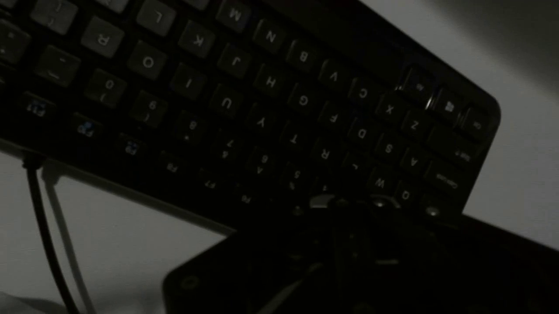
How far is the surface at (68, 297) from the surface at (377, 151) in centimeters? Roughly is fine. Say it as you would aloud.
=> Seventeen centimetres
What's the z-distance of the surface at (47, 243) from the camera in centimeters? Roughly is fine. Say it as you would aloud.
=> Fifteen centimetres
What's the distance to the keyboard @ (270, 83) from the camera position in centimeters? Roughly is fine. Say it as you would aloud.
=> Sixteen centimetres
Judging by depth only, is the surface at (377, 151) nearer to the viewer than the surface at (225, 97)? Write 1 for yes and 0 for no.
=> 0
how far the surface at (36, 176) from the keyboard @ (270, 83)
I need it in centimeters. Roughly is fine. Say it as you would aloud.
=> Twelve centimetres
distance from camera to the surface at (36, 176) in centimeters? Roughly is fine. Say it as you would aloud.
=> Fifteen centimetres
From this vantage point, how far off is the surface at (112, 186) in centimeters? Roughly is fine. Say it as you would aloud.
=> Sixteen centimetres
